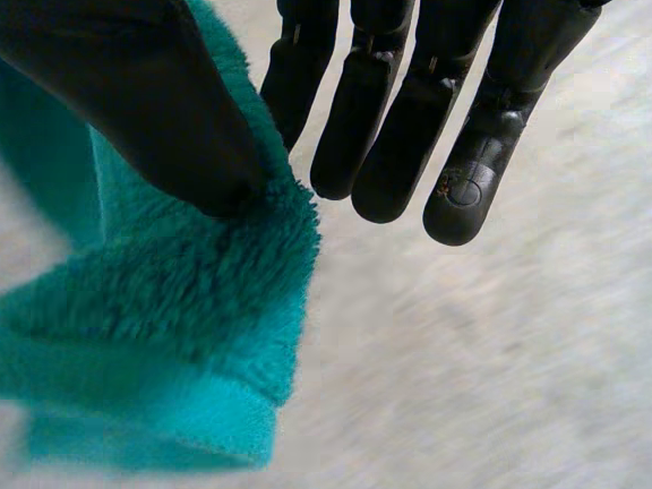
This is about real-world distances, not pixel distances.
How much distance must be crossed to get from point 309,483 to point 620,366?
40.4cm

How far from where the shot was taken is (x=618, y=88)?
657mm

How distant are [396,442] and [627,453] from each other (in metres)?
0.272

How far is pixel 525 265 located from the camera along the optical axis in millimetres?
582

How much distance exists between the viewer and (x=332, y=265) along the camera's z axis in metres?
0.564

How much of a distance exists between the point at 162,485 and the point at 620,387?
1.807ft

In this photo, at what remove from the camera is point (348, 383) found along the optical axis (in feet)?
1.738

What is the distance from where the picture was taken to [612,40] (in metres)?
0.675

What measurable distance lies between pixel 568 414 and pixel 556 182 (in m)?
0.299

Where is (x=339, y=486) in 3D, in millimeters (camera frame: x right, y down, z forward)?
(14, 270, 503)

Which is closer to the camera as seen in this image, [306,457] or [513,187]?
[306,457]

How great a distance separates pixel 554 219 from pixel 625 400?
236mm

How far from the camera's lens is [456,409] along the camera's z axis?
0.529 metres

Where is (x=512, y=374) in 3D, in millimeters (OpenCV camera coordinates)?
(224, 156, 543)

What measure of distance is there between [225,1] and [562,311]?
2.163 feet

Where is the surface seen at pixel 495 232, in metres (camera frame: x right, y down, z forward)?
(0.223, -0.016, 0.592)

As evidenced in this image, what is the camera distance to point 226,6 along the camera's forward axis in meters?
0.677

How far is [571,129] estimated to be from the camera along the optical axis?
0.636 meters

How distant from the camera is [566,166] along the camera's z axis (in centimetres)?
62.1
